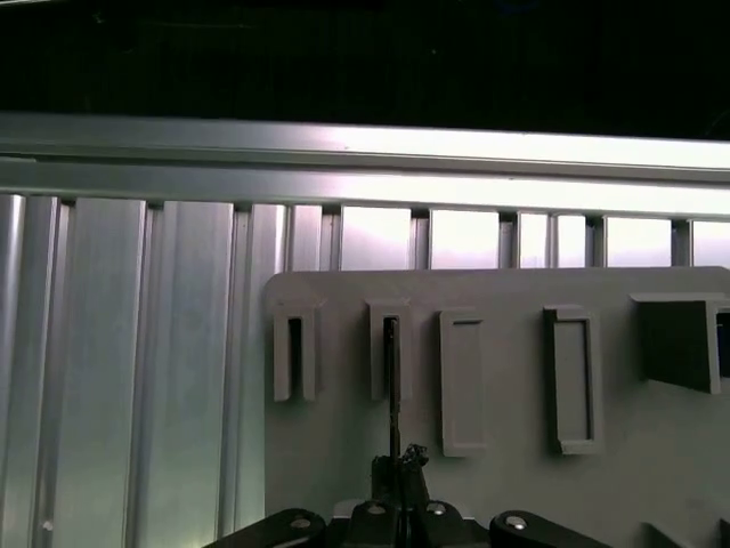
**Tell me which of the slotted block located at (376, 355) and the point at (354, 24) is more distant from the lens. Answer in a sentence.**
Of the slotted block located at (376, 355) and the point at (354, 24), the camera is farther from the point at (354, 24).

**Tell me which of the point at (623, 370) and the point at (421, 39) is more distant from the lens. Answer in a sentence.**
Of the point at (623, 370) and the point at (421, 39), the camera is farther from the point at (421, 39).

**i need the depth for the point at (48, 472)
Answer in a sentence.**
From the viewpoint of this photo, the point at (48, 472) is 0.193 meters away.

